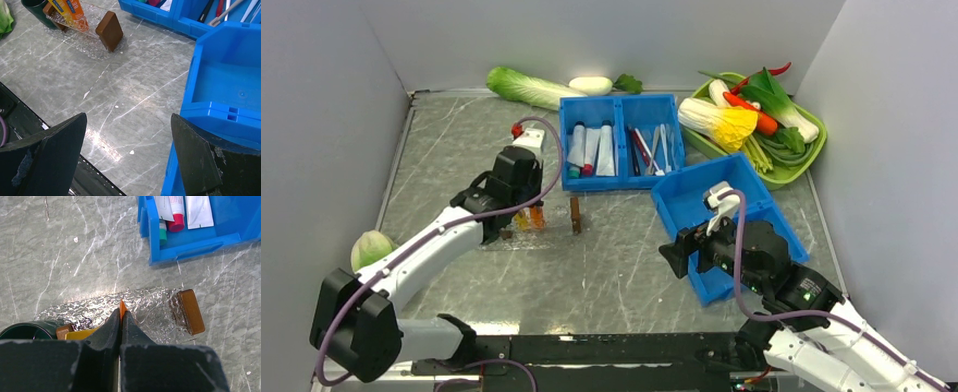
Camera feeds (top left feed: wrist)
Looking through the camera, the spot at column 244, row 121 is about 21.2 cm away.
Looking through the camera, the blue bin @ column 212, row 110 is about 22.3 cm away.
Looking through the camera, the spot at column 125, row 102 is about 37.3 cm away.
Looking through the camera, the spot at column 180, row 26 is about 35.5 cm away.
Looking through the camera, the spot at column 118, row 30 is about 39.2 cm away.
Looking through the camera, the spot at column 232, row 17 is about 37.5 cm away.
